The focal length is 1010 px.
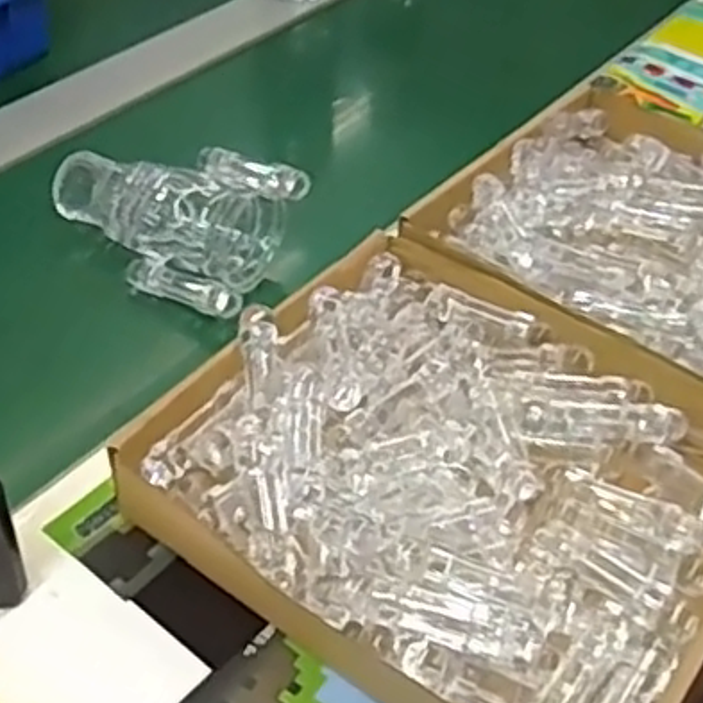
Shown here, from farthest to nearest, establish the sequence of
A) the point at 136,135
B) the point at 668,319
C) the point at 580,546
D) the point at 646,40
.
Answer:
1. the point at 646,40
2. the point at 136,135
3. the point at 668,319
4. the point at 580,546

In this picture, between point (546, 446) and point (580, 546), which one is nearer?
point (580, 546)

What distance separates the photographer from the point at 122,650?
52.6 cm

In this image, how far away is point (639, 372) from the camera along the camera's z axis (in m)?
0.653

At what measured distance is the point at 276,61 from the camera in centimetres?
109.2

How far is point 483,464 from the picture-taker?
58.7cm

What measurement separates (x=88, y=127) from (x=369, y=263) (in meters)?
0.377

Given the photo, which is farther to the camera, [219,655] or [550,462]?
[550,462]

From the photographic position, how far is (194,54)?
101.8 centimetres

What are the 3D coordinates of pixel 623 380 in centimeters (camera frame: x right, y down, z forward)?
(16.8, 1.7, 64.0)

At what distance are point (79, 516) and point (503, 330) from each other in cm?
29.3

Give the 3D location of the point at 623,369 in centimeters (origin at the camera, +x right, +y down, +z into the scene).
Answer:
(17.2, 1.1, 65.6)

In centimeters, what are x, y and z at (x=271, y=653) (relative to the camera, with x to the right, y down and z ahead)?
(-4.2, 15.6, 53.0)

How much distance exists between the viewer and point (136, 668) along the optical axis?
51.8 centimetres

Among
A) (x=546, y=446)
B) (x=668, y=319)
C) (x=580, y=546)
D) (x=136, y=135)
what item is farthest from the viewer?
(x=136, y=135)

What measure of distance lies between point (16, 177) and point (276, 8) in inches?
15.51

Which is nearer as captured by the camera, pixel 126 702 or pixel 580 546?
pixel 126 702

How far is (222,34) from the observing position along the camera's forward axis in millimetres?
1046

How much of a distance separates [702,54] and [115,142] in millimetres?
618

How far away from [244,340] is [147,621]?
0.166m

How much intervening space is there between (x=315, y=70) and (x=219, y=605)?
0.754 metres

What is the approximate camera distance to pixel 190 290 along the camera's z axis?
74.0 cm

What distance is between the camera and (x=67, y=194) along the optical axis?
0.778 metres
